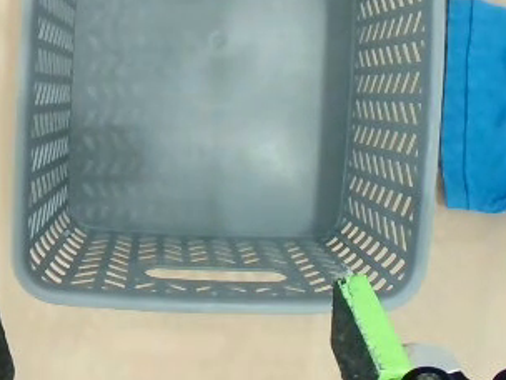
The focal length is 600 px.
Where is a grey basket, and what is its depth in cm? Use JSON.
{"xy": [235, 19], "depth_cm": 41.9}
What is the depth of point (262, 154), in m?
0.426
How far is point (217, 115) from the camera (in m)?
0.423
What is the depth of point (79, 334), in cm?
43.3
